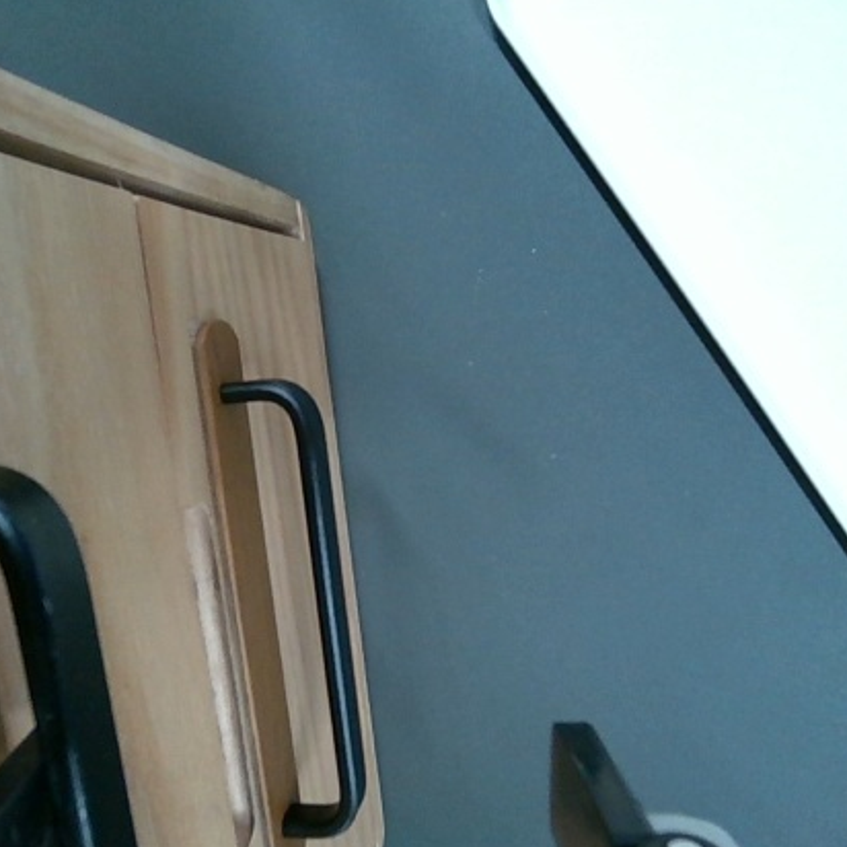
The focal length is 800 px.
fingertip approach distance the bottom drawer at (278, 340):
18.7 centimetres.
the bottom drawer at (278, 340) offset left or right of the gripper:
2.5 centimetres to the left.
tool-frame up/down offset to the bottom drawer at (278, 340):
8.2 centimetres up.
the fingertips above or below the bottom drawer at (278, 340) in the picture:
Below.
